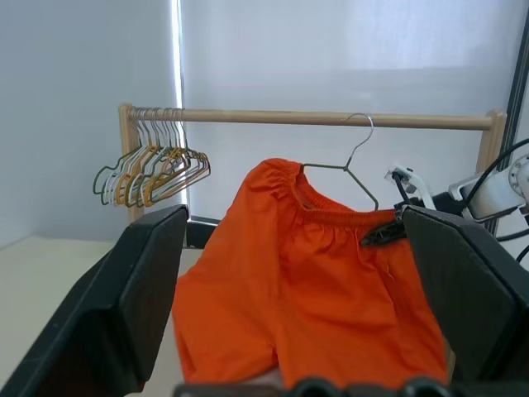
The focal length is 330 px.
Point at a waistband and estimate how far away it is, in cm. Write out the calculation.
Pixel: (322, 210)
Edges: (289, 183), (374, 226)
Apparent span = sqrt((374 - 289)^2 + (226 - 183)^2) = 95 px
True span ≈ 12.9 cm
Distance = focal length * true span / apparent span = 330 * 12.9 / 95 = 44.8 cm
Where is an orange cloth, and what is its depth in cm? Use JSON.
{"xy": [283, 289], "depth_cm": 45.0}
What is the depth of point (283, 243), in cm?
46.1
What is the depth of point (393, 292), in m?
0.432
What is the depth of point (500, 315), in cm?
6.3
